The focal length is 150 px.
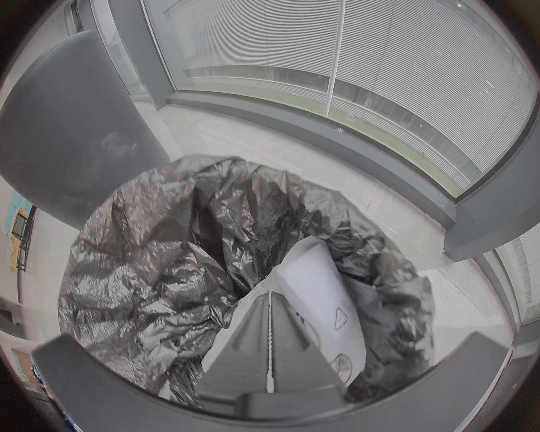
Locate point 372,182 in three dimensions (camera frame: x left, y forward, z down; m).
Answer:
(-0.265, 0.338, -0.085)

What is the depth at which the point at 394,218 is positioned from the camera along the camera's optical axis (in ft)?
0.973

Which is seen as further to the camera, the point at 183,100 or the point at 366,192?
the point at 183,100

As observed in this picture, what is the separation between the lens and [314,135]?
38.0 centimetres

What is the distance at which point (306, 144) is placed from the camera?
0.406m

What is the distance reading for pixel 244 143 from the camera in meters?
0.424

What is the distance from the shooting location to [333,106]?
0.348 m

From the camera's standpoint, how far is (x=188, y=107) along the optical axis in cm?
60.2

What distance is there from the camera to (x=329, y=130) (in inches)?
14.65

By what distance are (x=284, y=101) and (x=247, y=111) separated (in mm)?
129

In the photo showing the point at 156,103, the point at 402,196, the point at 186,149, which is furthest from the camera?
the point at 156,103

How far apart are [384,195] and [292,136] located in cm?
30.6

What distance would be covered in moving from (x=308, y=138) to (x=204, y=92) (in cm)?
59.6

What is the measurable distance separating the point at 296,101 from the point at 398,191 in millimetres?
398

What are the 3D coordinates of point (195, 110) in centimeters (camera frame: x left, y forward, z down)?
(35.3, 57.5, -50.1)

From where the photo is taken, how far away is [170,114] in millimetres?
598

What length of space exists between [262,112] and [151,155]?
35.7cm

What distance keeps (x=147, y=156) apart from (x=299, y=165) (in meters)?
0.357

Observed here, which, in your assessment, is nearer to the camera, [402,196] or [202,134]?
[402,196]

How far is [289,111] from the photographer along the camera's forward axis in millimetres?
424

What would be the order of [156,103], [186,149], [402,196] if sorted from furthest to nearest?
[156,103], [186,149], [402,196]

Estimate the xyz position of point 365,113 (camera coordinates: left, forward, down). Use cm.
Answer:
(-25.4, 30.7, -26.9)

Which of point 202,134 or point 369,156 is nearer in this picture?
point 369,156
